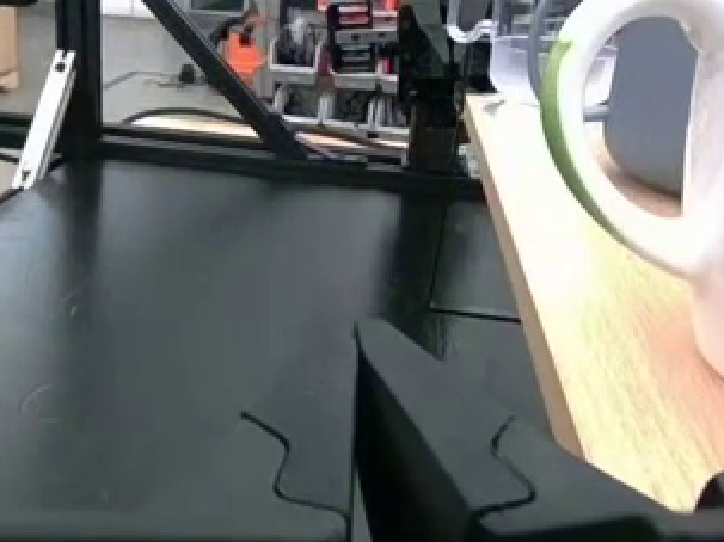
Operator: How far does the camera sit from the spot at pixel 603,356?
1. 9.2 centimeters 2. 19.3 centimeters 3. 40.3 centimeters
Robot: 2.
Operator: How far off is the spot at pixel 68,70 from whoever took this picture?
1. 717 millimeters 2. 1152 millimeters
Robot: 1.
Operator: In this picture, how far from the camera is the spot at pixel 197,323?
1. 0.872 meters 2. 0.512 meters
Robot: 2.
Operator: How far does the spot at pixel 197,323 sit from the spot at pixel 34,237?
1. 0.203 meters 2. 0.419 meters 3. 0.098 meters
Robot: 1.
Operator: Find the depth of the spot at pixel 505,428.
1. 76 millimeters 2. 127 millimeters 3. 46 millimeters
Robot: 1.
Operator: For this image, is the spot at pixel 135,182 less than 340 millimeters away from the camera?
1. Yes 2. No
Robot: 2.
